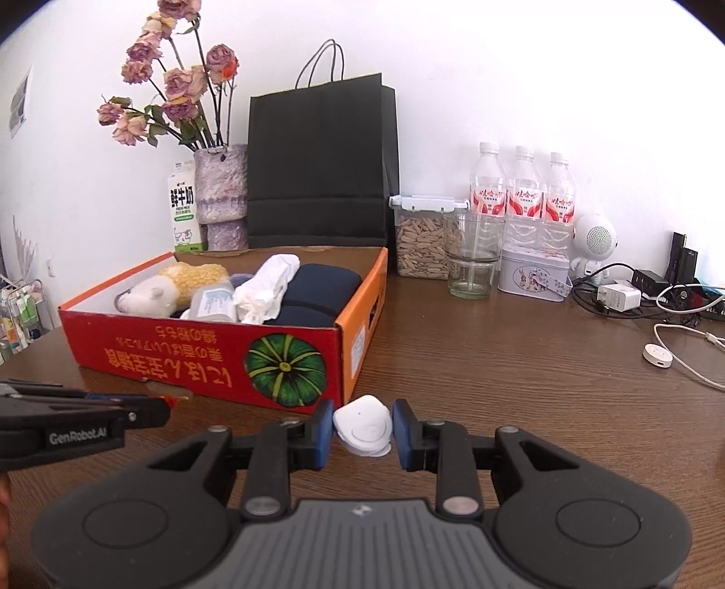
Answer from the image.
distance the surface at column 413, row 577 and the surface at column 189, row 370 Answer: 24.1 cm
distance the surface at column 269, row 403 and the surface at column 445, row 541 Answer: 20.3 cm
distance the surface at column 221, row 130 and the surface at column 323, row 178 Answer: 24.4 cm
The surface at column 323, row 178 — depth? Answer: 48.9 cm
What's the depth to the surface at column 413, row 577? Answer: 3.9 cm
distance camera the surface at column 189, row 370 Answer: 23.3 cm
